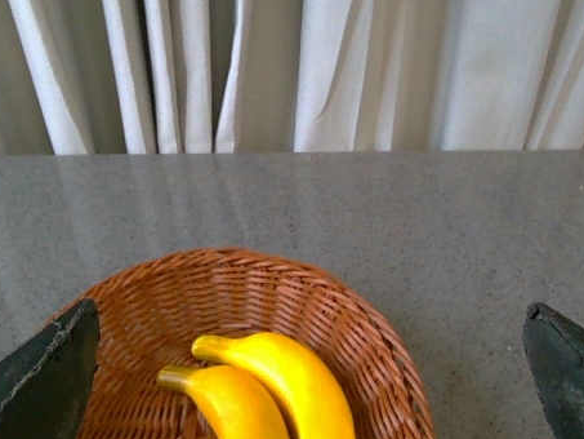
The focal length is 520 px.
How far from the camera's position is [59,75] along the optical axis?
587mm

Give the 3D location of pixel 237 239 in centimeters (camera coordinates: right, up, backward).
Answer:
(-5.4, -2.0, -50.9)

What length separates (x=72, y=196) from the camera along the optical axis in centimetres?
57.4

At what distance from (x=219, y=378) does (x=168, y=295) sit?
0.280ft

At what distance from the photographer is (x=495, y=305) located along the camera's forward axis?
438 millimetres

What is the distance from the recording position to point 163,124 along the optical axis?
0.63 metres

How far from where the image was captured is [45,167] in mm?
631

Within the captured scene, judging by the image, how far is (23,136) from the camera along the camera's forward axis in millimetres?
676

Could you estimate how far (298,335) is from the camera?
14.68 inches

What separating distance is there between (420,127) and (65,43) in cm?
44.6

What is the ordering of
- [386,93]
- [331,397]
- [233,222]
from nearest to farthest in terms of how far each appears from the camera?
[331,397], [233,222], [386,93]

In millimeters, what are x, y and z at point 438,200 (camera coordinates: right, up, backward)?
(160, 21, -569)

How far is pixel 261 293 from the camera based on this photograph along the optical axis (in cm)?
38.2

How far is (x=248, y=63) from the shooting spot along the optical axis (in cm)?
59.0

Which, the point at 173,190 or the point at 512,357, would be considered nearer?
the point at 512,357

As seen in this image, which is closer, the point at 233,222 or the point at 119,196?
the point at 233,222

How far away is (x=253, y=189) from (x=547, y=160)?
0.37 metres

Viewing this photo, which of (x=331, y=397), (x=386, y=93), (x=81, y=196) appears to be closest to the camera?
(x=331, y=397)

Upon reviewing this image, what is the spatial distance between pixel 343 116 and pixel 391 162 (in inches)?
3.29

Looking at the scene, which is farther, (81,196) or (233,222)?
(81,196)

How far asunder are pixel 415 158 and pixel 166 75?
321 mm

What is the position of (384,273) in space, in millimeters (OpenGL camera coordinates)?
(83, -48, -470)

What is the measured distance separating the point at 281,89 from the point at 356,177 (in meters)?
0.14
